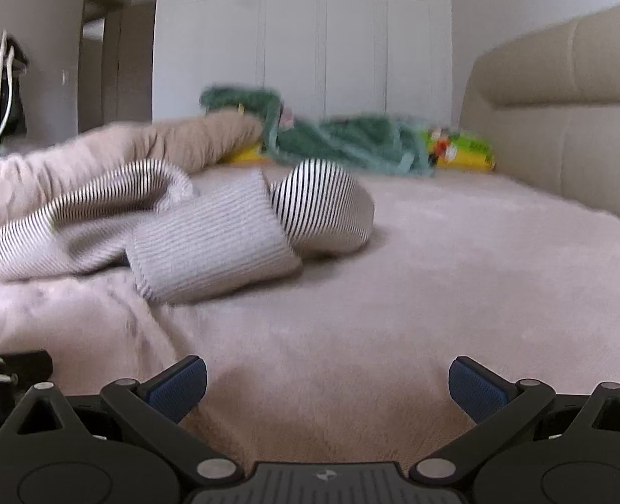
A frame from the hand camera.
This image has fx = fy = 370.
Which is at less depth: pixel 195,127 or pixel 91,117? Pixel 195,127.
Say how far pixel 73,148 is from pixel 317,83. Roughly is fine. 7 ft.
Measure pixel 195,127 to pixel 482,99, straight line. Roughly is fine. 4 ft.
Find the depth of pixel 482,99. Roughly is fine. 5 ft.
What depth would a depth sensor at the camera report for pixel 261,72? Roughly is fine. 8 ft.
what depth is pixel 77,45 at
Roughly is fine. 8 ft.
